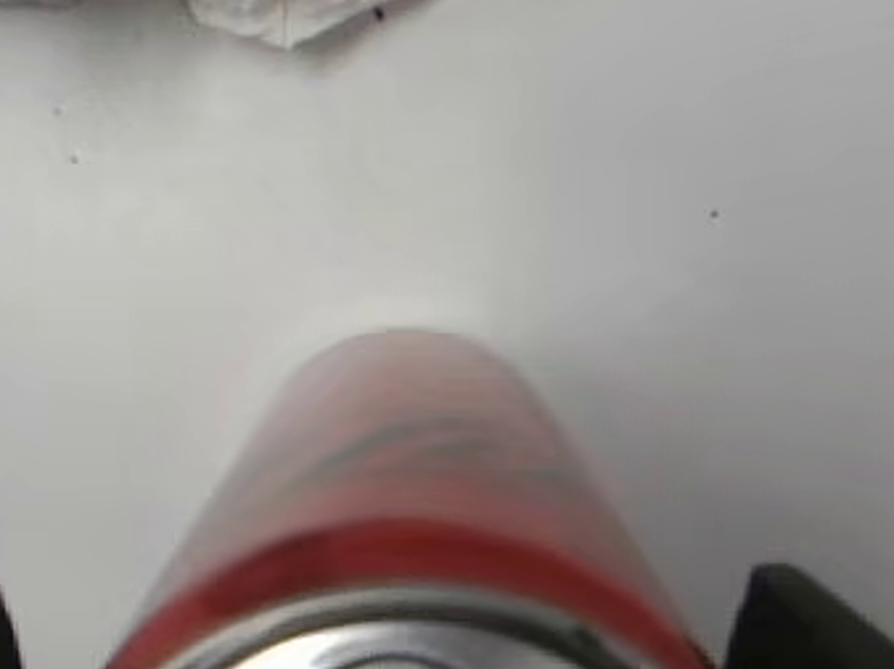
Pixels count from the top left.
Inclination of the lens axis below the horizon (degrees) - 84°
